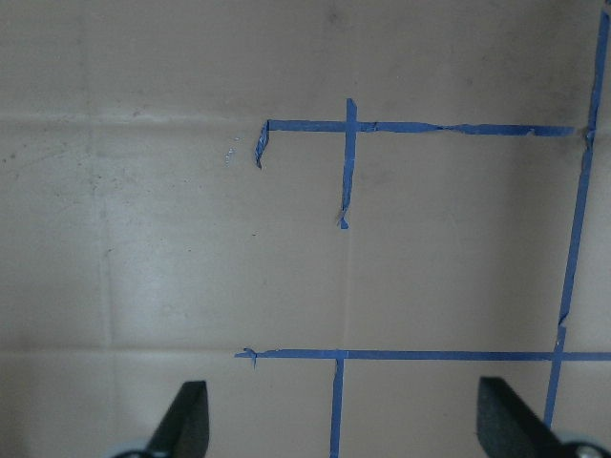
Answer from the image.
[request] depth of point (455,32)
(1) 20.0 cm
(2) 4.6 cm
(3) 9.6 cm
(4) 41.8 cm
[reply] (4) 41.8 cm
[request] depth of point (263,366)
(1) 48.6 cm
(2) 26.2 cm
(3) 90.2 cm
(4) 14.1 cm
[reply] (1) 48.6 cm
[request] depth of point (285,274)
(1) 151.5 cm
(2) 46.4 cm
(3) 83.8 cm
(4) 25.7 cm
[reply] (2) 46.4 cm
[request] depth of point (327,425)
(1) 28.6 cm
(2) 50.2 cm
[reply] (2) 50.2 cm
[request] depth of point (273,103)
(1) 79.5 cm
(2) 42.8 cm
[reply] (2) 42.8 cm
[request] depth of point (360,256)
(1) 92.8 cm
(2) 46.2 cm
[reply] (2) 46.2 cm
